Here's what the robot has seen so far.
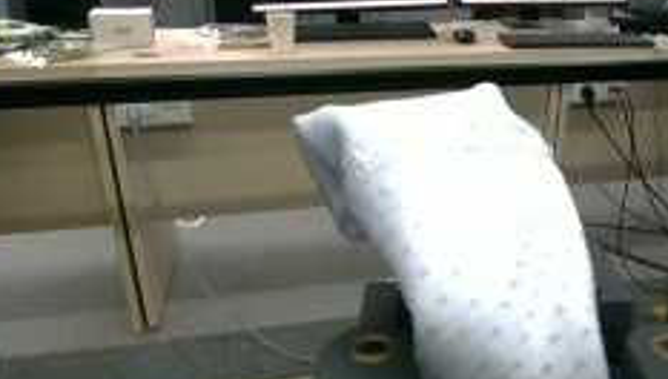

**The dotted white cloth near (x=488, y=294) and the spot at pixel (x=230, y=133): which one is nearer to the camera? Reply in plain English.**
When the dotted white cloth near (x=488, y=294) and the spot at pixel (x=230, y=133) are compared by distance to the camera, the closer is the dotted white cloth near (x=488, y=294).

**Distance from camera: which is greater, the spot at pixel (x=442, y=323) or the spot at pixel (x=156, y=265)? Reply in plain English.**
Of the spot at pixel (x=442, y=323) and the spot at pixel (x=156, y=265), the more remote from the camera is the spot at pixel (x=156, y=265).

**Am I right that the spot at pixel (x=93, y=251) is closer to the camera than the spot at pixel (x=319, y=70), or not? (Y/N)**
N

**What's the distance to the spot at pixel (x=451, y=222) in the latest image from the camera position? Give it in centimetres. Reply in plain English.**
Looking through the camera, the spot at pixel (x=451, y=222) in the latest image is about 8 cm away.

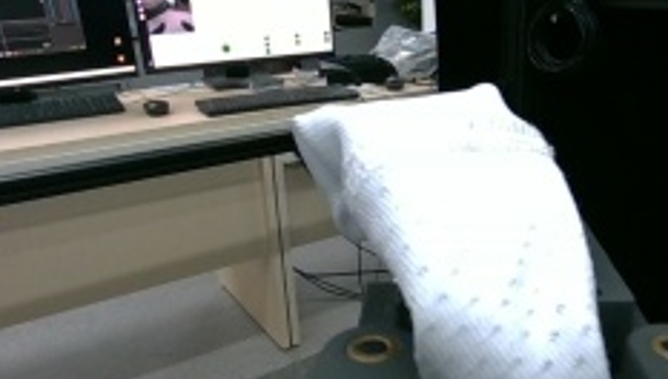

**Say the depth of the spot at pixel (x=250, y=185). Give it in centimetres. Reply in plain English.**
The camera is separated from the spot at pixel (x=250, y=185) by 179 cm.

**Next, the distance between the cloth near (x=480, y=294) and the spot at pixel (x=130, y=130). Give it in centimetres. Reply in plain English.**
Measured in 3D, the distance from the cloth near (x=480, y=294) to the spot at pixel (x=130, y=130) is 160 cm.

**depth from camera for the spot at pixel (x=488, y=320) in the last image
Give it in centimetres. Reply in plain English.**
The estimated depth of the spot at pixel (x=488, y=320) in the last image from the camera is 7 cm.

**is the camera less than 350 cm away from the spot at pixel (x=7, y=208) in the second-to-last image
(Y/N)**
Y

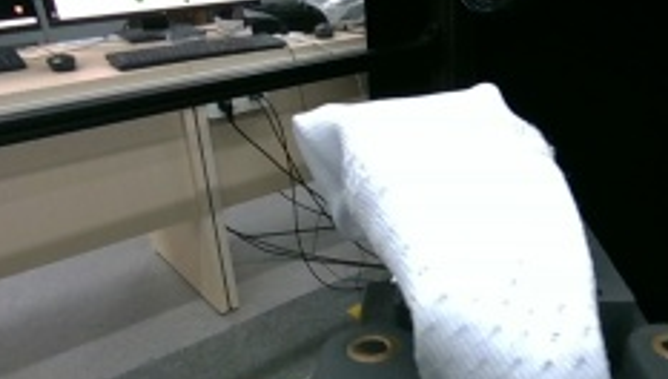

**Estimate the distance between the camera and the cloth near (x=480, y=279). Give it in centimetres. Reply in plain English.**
From the viewpoint of this photo, the cloth near (x=480, y=279) is 7 cm away.

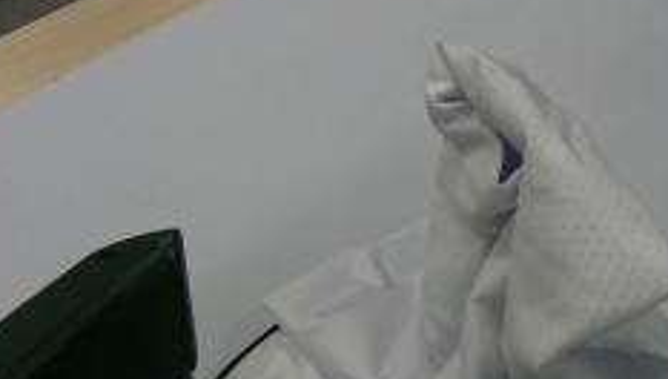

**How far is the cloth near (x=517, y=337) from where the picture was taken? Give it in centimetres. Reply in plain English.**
The range from the camera to the cloth near (x=517, y=337) is 13 cm.

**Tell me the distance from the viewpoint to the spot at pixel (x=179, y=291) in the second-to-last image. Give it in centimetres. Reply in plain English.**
The spot at pixel (x=179, y=291) in the second-to-last image is at a depth of 213 cm.

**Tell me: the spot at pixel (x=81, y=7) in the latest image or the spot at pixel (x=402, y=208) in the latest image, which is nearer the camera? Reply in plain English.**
When the spot at pixel (x=81, y=7) in the latest image and the spot at pixel (x=402, y=208) in the latest image are compared by distance to the camera, the closer is the spot at pixel (x=402, y=208) in the latest image.

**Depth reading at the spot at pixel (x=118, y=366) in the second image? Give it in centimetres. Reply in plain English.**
Along the camera's viewing axis, the spot at pixel (x=118, y=366) in the second image is 203 cm out.

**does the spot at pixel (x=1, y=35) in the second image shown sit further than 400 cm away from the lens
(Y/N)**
N

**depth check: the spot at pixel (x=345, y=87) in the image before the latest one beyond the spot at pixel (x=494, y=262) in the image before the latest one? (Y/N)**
Y

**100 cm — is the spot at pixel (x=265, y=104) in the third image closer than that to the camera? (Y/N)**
N

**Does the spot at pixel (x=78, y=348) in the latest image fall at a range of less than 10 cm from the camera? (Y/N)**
Y

